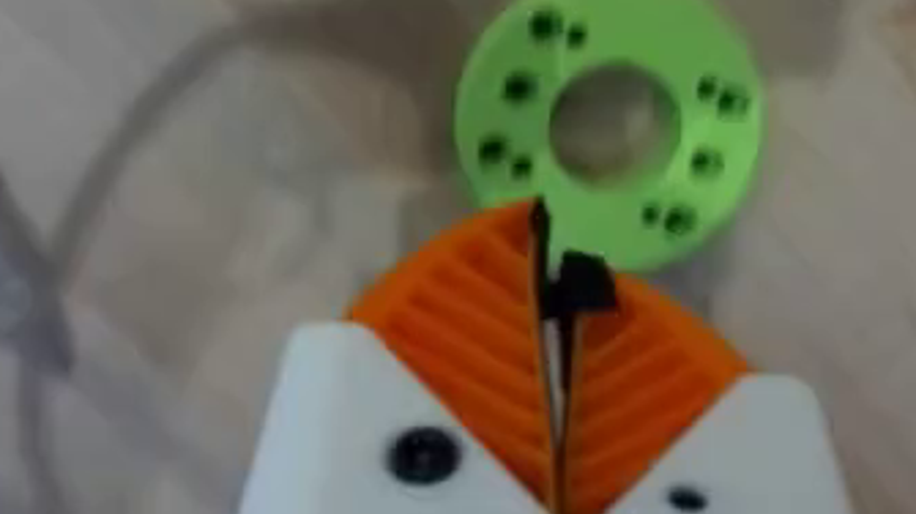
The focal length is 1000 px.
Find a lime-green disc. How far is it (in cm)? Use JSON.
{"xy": [602, 17], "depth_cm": 27.1}
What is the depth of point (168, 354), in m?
0.292
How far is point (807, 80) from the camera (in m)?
0.302
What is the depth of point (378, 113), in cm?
28.7
